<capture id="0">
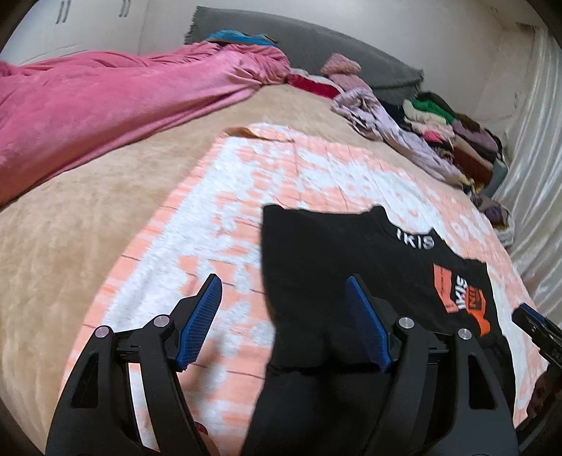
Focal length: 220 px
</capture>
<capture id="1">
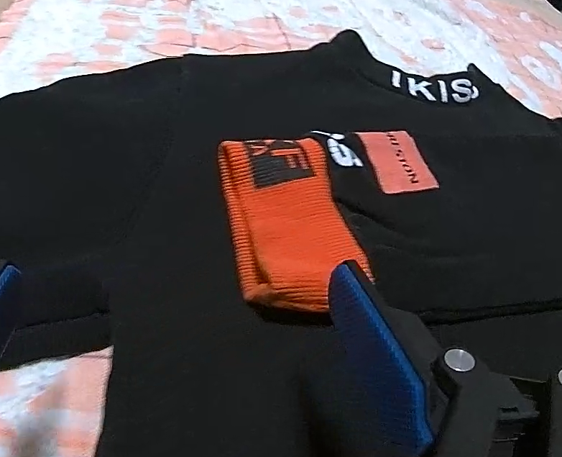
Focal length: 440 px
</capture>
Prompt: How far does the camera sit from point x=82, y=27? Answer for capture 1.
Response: 28.0cm

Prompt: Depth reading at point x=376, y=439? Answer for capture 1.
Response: 15.9cm

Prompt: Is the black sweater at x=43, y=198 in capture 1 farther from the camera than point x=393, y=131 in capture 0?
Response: no

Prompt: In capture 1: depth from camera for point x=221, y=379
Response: 15.7cm

